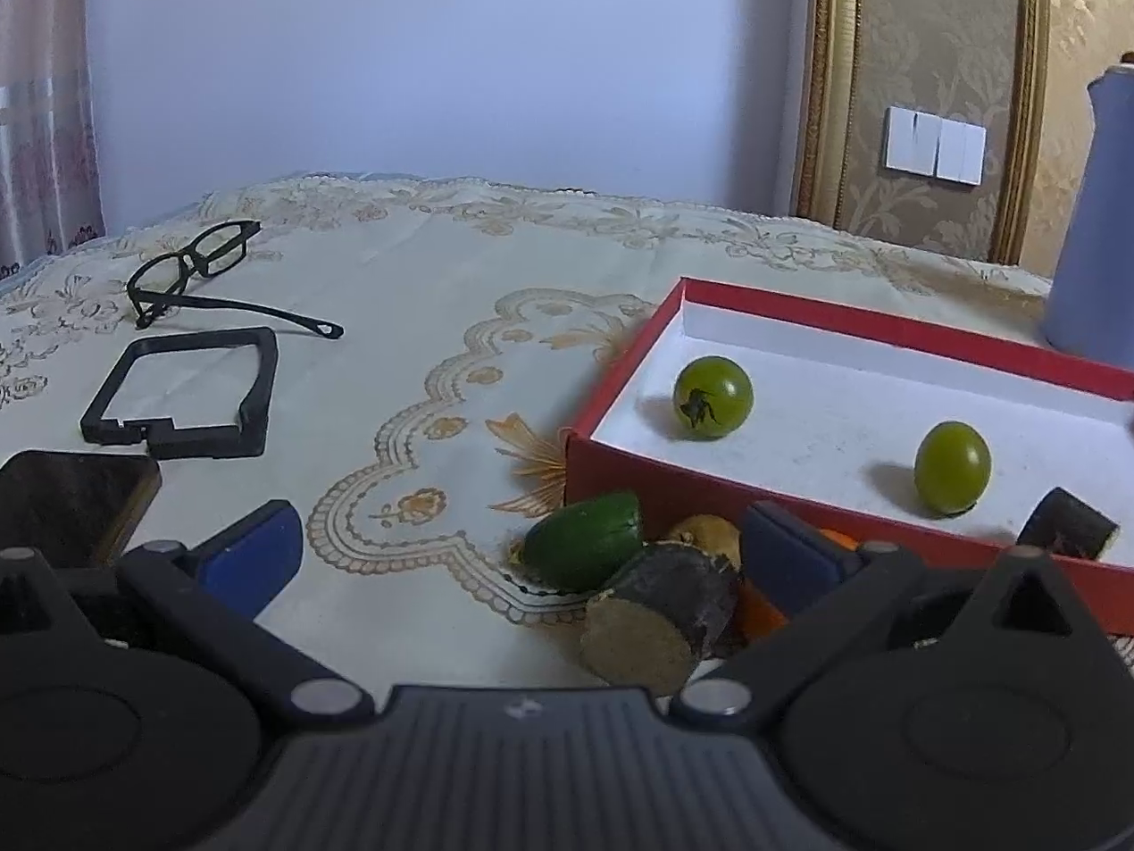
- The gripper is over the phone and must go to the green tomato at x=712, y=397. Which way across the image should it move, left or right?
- right
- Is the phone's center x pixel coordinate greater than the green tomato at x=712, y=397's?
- no
